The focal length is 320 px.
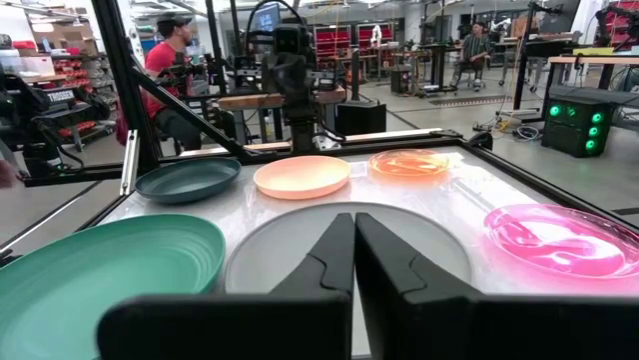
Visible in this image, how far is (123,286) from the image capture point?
379mm

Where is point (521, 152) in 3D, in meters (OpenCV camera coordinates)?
(1.991, -0.287, 3.176)

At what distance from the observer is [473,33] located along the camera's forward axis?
4561 mm

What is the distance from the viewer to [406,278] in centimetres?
6.5

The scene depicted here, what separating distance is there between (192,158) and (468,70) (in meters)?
5.02

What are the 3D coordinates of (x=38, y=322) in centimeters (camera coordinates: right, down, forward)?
(-29.2, 14.6, 33.4)

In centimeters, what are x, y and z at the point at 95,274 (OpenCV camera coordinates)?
(-28.2, 11.6, 40.4)

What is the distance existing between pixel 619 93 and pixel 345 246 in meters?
4.09

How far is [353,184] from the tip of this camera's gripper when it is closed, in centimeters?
49.5

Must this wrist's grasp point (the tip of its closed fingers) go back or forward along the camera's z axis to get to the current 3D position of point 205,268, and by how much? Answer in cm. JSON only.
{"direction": "forward", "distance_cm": 27.3}

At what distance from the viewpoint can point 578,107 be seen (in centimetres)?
292.2

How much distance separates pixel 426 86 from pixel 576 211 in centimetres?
496.8

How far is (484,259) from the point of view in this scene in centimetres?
37.3

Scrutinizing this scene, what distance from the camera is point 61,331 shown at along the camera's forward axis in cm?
32.2

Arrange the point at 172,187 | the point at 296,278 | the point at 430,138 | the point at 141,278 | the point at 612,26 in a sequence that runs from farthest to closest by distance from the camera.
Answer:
the point at 612,26 > the point at 430,138 > the point at 172,187 > the point at 141,278 > the point at 296,278

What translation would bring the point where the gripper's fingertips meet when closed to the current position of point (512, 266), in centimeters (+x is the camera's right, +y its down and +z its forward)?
(20.4, 7.6, 24.9)

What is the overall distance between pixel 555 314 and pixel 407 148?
2.506 feet

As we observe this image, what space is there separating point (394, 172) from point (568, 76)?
13.133 feet

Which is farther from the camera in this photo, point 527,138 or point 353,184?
point 527,138

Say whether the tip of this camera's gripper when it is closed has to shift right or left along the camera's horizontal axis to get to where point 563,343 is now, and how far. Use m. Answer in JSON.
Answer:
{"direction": "right", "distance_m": 0.017}

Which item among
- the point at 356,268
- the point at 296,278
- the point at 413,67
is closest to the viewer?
the point at 296,278

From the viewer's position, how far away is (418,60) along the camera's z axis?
4927mm

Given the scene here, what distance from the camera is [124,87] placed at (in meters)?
0.69

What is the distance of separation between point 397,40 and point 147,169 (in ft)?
15.69

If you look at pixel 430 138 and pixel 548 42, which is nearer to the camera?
pixel 430 138

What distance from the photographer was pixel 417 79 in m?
4.94

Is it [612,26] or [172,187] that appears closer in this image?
[172,187]
